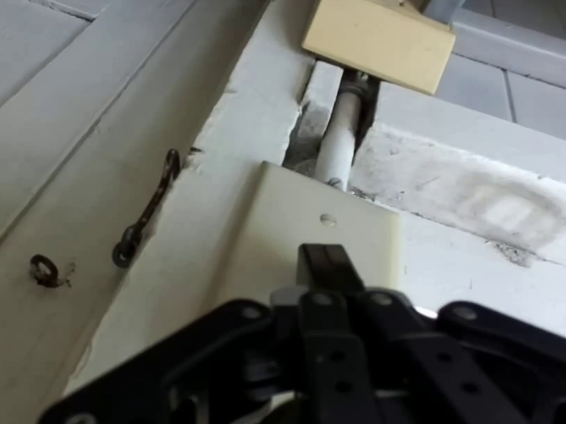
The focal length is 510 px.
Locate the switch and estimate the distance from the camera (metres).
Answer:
(285, 223), 0.209 metres

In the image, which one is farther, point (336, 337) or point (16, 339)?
point (16, 339)

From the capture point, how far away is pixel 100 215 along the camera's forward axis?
26.9 centimetres

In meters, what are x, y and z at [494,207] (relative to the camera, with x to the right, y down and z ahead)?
(0.118, -0.002, 0.302)

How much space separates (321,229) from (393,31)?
0.162 meters

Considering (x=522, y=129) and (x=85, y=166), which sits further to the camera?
(x=522, y=129)

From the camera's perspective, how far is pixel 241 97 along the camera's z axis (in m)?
0.274

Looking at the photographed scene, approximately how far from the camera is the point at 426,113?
0.972ft

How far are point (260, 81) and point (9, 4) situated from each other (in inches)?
9.24

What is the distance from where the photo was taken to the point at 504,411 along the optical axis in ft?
0.277

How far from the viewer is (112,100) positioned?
1.095 feet

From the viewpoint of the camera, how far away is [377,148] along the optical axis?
290 mm

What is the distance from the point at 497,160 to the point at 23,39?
1.057ft

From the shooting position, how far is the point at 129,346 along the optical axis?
0.161 meters

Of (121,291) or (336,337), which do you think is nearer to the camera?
(336,337)

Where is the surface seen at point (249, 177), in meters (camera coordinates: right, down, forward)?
(-0.016, -0.016, 0.233)

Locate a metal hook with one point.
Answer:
[147, 208]

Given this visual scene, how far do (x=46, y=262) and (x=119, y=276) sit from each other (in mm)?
38

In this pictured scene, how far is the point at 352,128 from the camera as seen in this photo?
29.8 centimetres
